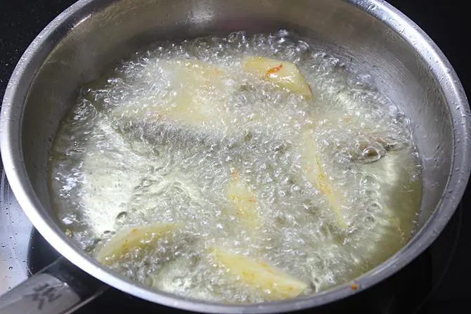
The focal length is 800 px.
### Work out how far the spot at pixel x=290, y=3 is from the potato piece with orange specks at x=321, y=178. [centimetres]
around 12.8cm

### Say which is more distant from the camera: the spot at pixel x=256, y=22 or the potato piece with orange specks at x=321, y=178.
the spot at pixel x=256, y=22

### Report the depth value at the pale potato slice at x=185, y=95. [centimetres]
around 44.5cm

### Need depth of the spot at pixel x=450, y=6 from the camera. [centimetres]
around 52.8cm

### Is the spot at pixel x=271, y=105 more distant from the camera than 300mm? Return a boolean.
true

